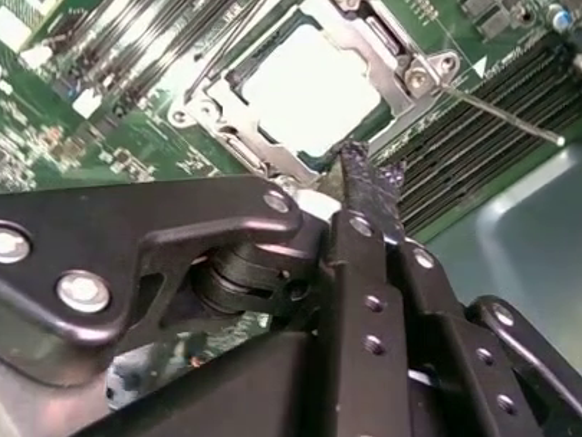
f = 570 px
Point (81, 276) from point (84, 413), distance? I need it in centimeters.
About 1.7cm.
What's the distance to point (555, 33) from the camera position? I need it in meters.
I'd estimate 0.210m.
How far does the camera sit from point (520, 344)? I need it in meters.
Maybe 0.107m.
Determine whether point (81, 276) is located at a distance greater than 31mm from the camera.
Yes.
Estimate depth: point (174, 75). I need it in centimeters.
Maybe 22.5cm.
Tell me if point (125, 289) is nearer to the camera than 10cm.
Yes.
